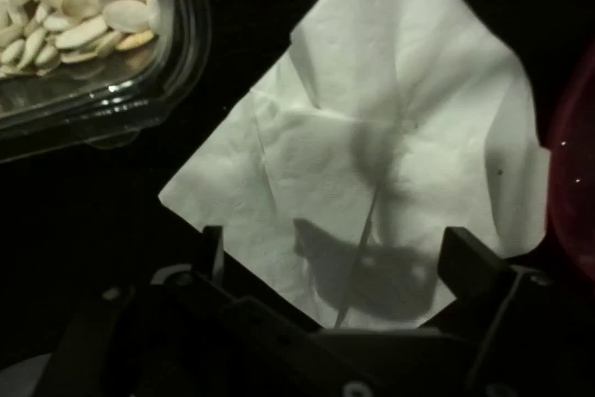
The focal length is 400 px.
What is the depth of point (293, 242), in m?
0.219
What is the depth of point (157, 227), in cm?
22.2
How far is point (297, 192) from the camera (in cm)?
20.4
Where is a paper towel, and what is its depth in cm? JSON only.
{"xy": [327, 148], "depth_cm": 19.0}
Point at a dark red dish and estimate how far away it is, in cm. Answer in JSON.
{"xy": [578, 220], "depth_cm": 19.8}
